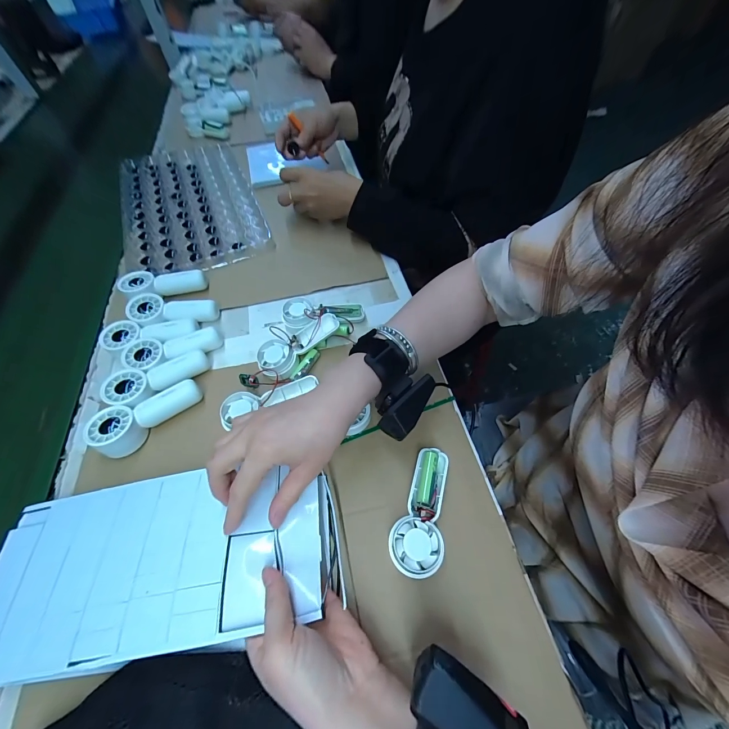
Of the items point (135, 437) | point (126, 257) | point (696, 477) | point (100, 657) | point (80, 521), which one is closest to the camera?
point (696, 477)

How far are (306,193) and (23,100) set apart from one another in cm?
113.1

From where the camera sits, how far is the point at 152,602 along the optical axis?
0.23 m

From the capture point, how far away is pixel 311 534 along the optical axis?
26.6cm

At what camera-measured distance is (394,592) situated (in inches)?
11.23

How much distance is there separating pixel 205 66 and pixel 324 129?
74.0 centimetres

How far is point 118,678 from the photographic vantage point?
22.5cm

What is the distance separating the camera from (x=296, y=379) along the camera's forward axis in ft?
1.22

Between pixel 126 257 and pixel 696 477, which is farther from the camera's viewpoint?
pixel 126 257

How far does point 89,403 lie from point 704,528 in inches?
22.18

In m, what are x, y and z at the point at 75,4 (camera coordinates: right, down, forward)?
(-1.345, -1.675, 1.457)

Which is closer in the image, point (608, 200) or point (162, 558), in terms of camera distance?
point (608, 200)

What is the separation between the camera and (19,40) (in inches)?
40.01

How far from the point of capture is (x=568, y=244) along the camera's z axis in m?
0.25

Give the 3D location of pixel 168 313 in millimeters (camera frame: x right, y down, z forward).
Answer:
(-267, -70, 426)

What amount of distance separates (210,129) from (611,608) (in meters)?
1.07

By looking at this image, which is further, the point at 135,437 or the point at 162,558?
the point at 135,437

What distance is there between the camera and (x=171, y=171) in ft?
2.12

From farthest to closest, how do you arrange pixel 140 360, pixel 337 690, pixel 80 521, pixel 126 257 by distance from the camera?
pixel 126 257 > pixel 140 360 > pixel 80 521 > pixel 337 690

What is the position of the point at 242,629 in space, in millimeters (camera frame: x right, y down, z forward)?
(-87, 188, 223)

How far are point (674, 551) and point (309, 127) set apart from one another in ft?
2.29

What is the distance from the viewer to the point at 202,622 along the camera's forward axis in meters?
0.22

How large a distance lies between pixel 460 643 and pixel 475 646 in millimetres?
12
